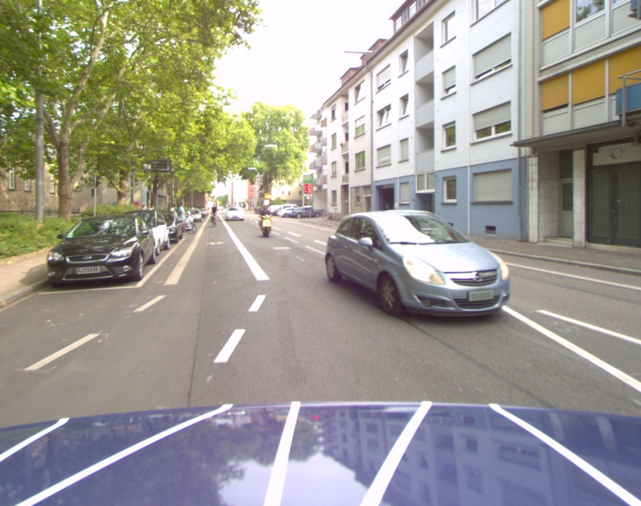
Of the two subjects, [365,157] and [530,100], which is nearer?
[530,100]

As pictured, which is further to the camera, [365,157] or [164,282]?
[365,157]

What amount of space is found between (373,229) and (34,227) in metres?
11.7

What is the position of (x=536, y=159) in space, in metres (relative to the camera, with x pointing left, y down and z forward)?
(-7.95, -3.52, 14.62)

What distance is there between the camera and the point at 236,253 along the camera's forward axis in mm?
13618

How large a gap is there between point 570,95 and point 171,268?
14.2 metres

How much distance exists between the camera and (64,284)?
7156 millimetres

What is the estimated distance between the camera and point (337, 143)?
37234mm

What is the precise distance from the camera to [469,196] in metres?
18.5

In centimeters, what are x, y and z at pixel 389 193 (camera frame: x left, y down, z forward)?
(-516, -464, 2949)

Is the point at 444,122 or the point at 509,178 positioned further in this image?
the point at 444,122

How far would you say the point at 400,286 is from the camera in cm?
564

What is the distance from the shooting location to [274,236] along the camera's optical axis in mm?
20505

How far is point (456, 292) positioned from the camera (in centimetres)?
547

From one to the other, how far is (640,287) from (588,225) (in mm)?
4957

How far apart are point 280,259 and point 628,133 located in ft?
35.2

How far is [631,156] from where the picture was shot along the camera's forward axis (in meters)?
11.6

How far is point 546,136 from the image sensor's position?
14348mm

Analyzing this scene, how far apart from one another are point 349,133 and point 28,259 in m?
27.5

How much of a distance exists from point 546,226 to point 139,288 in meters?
14.1

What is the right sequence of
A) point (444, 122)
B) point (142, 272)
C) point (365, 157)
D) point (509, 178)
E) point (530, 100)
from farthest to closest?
point (365, 157), point (444, 122), point (509, 178), point (530, 100), point (142, 272)

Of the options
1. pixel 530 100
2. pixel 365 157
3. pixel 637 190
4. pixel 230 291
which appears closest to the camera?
pixel 230 291

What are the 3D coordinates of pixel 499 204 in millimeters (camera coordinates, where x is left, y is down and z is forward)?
(-7547, -2145, 16836)
